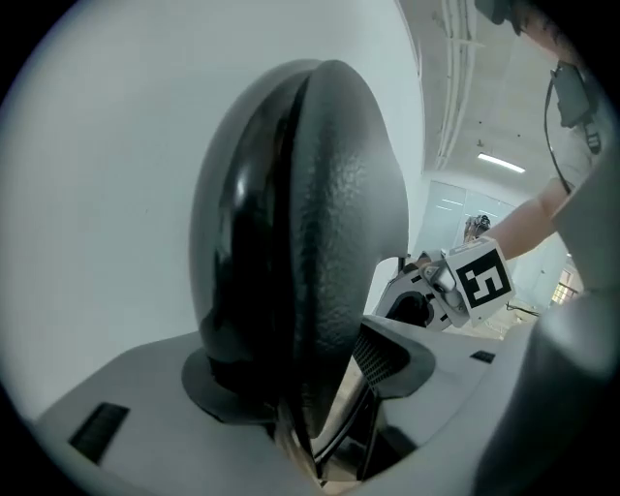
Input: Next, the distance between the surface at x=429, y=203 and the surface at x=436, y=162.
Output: about 117 centimeters
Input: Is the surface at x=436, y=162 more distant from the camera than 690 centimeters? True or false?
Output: false
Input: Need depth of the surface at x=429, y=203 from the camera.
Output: about 329 centimeters
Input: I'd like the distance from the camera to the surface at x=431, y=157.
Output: about 281 centimeters
